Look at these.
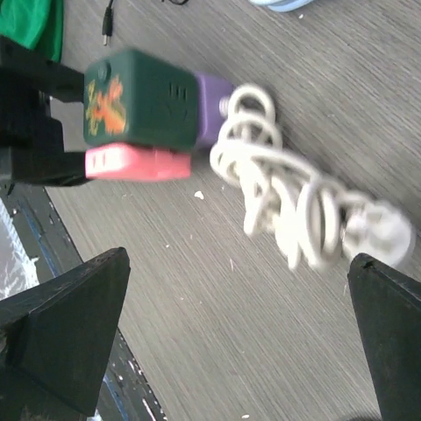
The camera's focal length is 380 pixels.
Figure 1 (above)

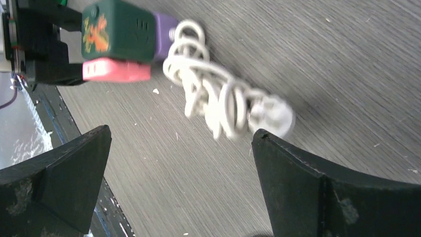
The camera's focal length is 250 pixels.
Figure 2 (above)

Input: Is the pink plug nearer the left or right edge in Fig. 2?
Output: left
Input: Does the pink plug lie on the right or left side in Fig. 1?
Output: left
